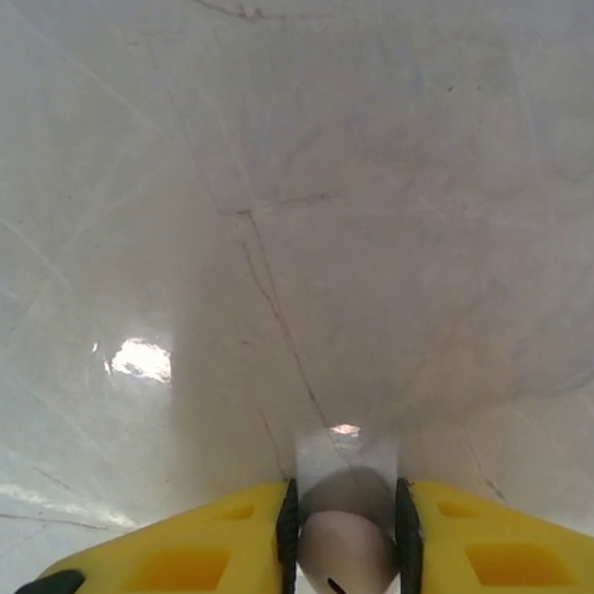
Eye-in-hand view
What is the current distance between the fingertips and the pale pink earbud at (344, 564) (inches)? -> The straight-line distance between the gripper tips and the pale pink earbud at (344, 564) is 0.3 inches.
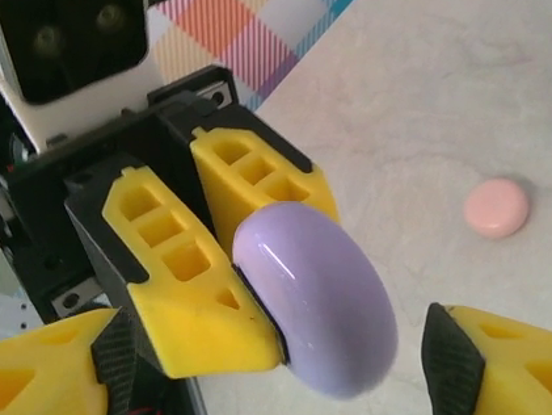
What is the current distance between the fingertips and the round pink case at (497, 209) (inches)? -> The straight-line distance between the gripper tips and the round pink case at (497, 209) is 14.0 inches.
